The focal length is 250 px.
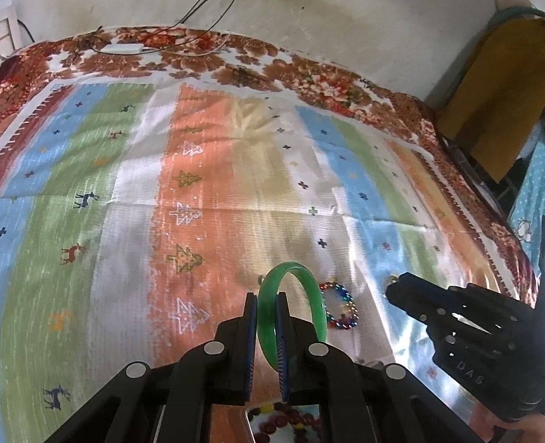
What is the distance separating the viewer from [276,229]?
0.348 meters

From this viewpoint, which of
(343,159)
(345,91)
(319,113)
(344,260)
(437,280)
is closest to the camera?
(344,260)

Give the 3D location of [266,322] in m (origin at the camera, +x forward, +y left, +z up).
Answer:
(0.115, 0.003, -0.049)

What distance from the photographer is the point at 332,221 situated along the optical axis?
394mm

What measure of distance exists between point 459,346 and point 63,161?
50.2 centimetres

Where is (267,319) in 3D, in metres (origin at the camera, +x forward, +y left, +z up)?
(0.116, 0.002, -0.048)

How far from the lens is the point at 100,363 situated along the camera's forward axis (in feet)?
0.532

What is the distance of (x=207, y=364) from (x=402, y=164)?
2.586 feet

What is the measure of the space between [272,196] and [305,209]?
5.6cm

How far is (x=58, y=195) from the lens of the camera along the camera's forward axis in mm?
249

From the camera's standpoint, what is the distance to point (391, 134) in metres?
0.846

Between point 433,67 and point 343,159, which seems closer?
point 343,159

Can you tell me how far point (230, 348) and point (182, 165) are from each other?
1.115 ft

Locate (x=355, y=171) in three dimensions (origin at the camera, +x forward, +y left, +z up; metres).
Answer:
(0.528, -0.185, 0.112)

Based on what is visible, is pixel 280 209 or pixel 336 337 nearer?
pixel 336 337

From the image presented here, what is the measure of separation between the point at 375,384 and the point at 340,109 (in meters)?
0.839

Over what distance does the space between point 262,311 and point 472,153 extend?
1.190 m

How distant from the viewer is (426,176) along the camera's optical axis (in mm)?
739

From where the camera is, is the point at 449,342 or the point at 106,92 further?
the point at 106,92

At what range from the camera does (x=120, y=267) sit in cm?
23.4

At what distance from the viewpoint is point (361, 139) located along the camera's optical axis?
0.681 m

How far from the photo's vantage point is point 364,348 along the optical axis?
0.890ft

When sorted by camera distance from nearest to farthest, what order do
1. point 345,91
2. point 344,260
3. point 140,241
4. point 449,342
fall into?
1. point 449,342
2. point 140,241
3. point 344,260
4. point 345,91
